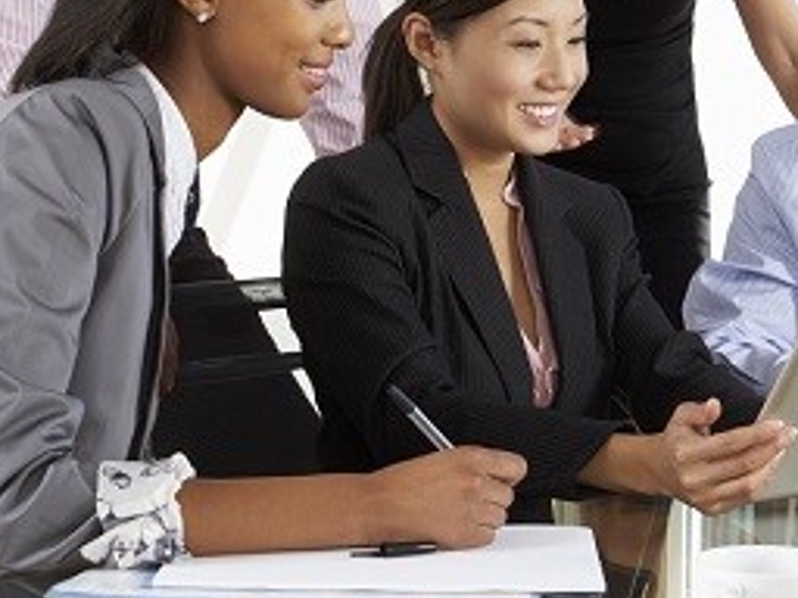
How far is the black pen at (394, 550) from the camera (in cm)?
263.2
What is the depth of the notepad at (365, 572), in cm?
256.7
